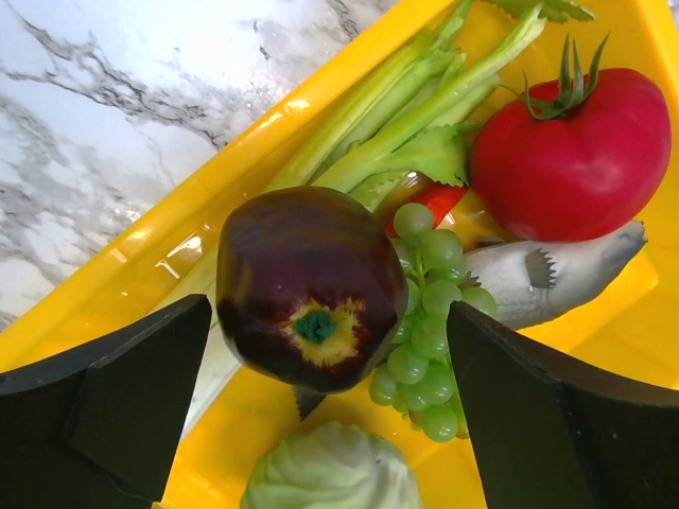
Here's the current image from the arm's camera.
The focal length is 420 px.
Q: Distance between the dark purple round toy located at <302, 285> and the spot at pixel <134, 218> please
Answer in meters.
A: Best guess: 0.137m.
Q: Guess how far the dark purple round toy located at <302, 285> is from the lens. Answer in meters.
A: About 0.119m from the camera.
Q: What is the true 3D distance from the spot at pixel <82, 284> to the spot at pixel <149, 329> (meters)?
A: Approximately 0.068m.
